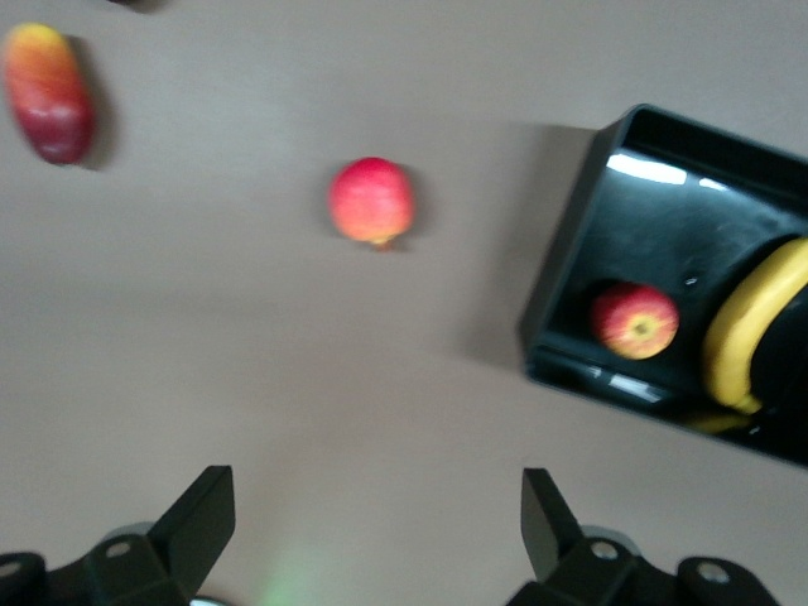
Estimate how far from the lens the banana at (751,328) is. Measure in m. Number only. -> 0.468
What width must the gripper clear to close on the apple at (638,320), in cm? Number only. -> 7.5
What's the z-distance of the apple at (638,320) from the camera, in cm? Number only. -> 44.5
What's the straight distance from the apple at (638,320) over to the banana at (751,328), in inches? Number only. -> 4.9
